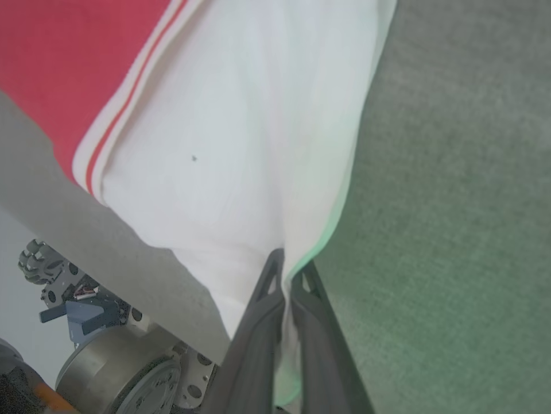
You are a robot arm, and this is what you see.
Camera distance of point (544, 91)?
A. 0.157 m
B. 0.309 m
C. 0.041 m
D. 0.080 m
D
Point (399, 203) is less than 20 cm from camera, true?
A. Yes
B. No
A
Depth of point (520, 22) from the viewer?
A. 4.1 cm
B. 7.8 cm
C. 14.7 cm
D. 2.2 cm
B
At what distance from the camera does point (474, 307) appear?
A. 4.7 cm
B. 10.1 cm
B
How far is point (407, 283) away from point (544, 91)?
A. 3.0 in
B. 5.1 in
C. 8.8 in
A
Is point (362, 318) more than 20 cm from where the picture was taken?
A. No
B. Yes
A
